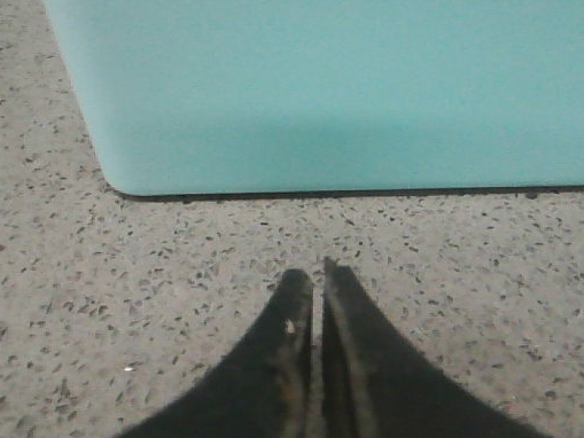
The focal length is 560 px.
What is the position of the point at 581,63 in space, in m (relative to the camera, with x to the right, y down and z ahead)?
(0.078, -0.042, 0.147)

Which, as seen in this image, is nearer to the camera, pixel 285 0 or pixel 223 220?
pixel 285 0

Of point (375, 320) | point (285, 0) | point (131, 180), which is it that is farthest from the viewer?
point (131, 180)

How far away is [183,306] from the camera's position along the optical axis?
0.153m

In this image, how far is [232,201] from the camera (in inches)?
7.20

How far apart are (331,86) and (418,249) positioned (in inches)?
2.26

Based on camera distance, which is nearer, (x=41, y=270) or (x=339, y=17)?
(x=339, y=17)

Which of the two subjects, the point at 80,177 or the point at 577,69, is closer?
the point at 577,69

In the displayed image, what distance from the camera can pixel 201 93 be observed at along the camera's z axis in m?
0.146

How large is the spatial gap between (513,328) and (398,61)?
77 millimetres

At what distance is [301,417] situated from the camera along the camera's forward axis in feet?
0.208

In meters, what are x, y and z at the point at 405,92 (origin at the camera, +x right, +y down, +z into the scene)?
(0.031, -0.034, 0.150)

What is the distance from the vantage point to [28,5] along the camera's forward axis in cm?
27.7

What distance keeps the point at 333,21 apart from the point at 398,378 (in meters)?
0.090

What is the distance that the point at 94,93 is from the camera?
0.473 feet

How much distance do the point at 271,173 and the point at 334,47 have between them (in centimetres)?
4.7

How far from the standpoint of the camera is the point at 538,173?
18.0cm

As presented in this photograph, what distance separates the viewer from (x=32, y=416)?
5.15 inches

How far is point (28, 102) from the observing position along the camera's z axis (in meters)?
0.217

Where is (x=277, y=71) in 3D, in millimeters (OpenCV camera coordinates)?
(-4, -38, 142)

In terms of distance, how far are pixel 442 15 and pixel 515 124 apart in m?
0.046

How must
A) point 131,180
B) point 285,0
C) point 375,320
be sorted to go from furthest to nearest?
point 131,180 > point 285,0 > point 375,320

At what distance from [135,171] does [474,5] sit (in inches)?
4.06
